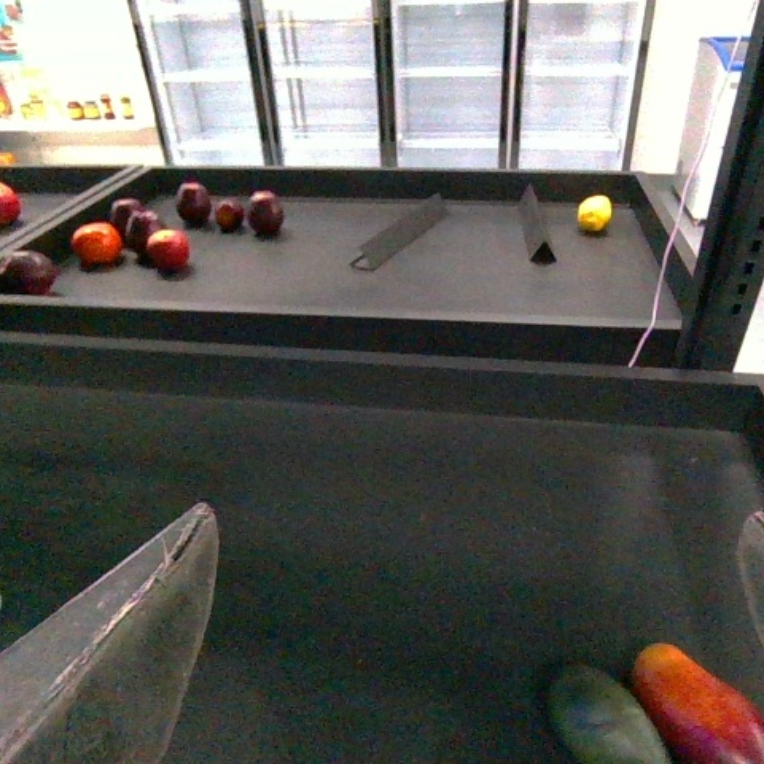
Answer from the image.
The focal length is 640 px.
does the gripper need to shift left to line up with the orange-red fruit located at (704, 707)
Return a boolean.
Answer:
False
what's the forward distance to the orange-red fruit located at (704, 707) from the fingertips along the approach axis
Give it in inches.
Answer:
That'd be 7.9 inches.
